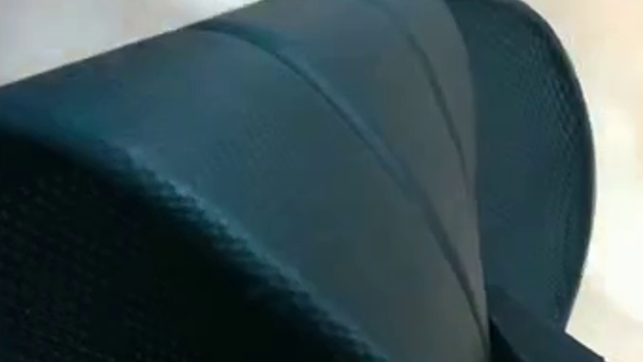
- From the camera, how far is the point at (604, 225)?
A: 13.5 in B: 3.2 in C: 6.6 in
- C
- Would you say the point at (593, 302) lies more than 9.5 in from where the camera is?
A: Yes B: No
- B
- What is the distance between the point at (419, 344) and the point at (604, 225), measured point to point?
A: 2.8 in B: 0.9 in C: 4.8 in D: 1.6 in
- C
- Give me the range from the camera to the point at (389, 351).
A: 3.6 in B: 2.4 in
- B
- What's the distance to the point at (596, 323) from the camera position?
A: 6.7 in B: 27.8 in C: 3.3 in D: 13.6 in
- A
